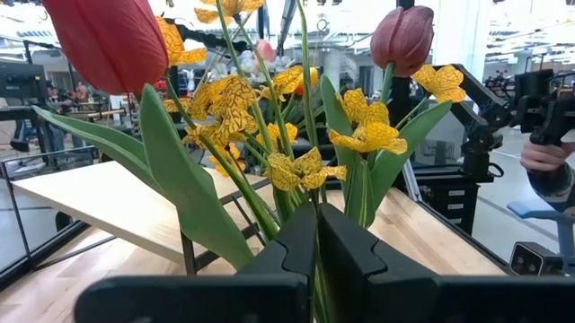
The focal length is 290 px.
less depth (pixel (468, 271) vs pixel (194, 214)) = pixel (194, 214)
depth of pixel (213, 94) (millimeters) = 120
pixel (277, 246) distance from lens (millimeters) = 70
